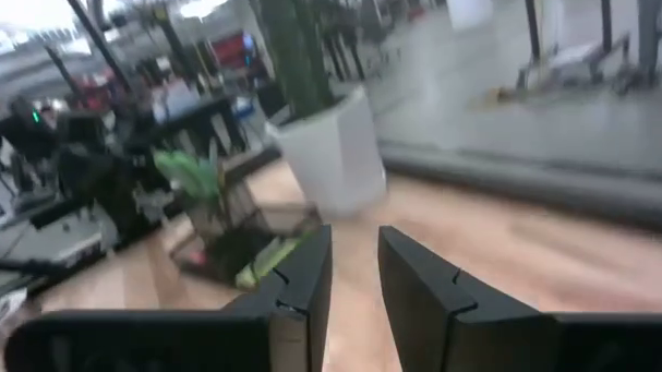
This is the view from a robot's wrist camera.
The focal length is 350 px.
Q: Please estimate how far the organizer near (228, 241) lies ahead of the gripper tips along its pointing axis.
[A] 5.8 inches
[B] 12.0 inches
A: [B] 12.0 inches
Q: Up or down in the image to point at the organizer near (228, 241)?
[A] down
[B] up
A: [A] down
Q: Left or right of the claw is the organizer near (228, 241)?
[A] left
[B] right
A: [A] left
